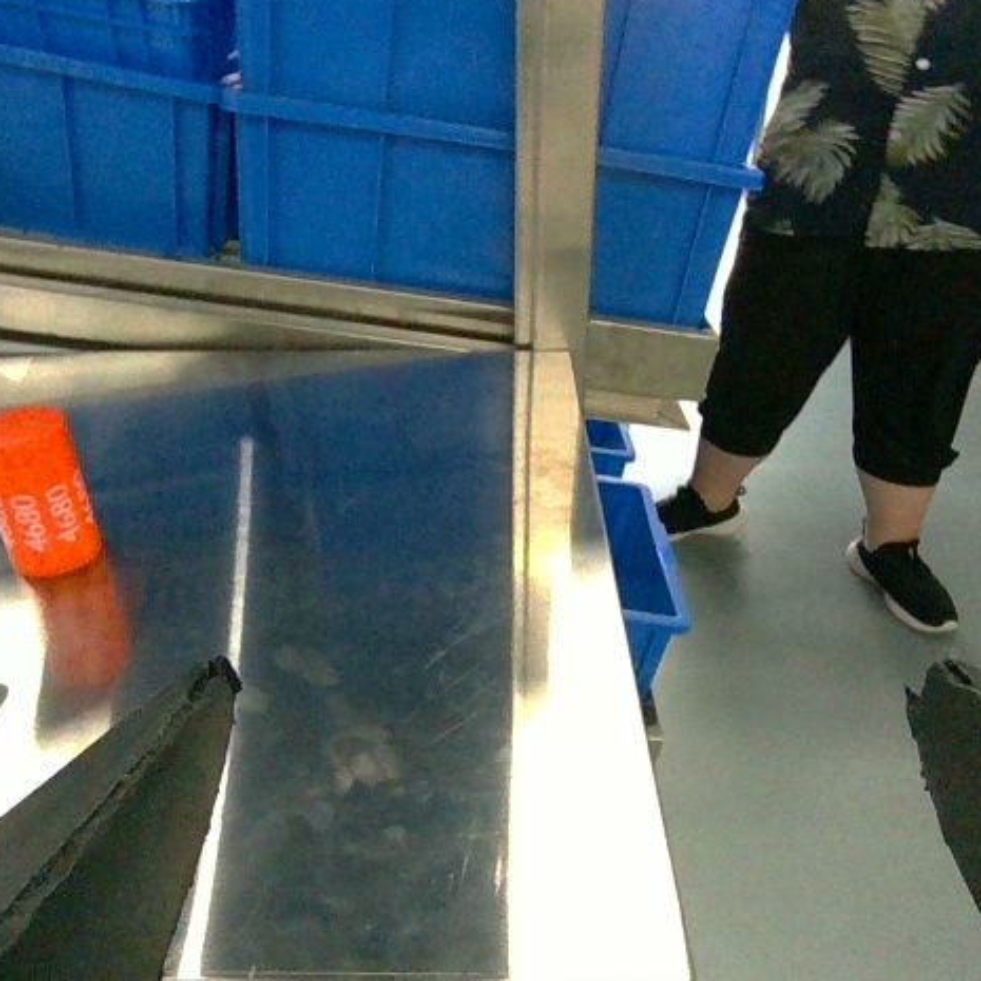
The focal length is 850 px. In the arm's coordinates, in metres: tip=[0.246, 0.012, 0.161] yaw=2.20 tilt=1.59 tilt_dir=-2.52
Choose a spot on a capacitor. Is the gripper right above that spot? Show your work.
Capacitor: at (39, 492)
Spot straight below the gripper: below the picture
Error right in the picture ≈ -0.248 m
Error up in the picture ≈ 0.304 m
Picture right, in the arm's axes = (cos(yaw), sin(yaw)) = (cos(2.20), sin(2.20)) = (-0.589, 0.808)
Picture up, in the arm's axes = (-sin(yaw), cos(yaw)) = (-0.808, -0.589)
Move = error right * picture right + error up * picture up = -0.248 * (-0.589, 0.808) + 0.304 * (-0.808, -0.589) = (-0.100, -0.379) m
Target = tip + move = (0.246, 0.012) + (-0.100, -0.379) = (0.146, -0.367) m
Length of the move = sqrt((-0.100)^2 + (-0.379)^2) = 0.392 m
Lined up (within 0.02 m)? 0.392 >= 0.02, so no
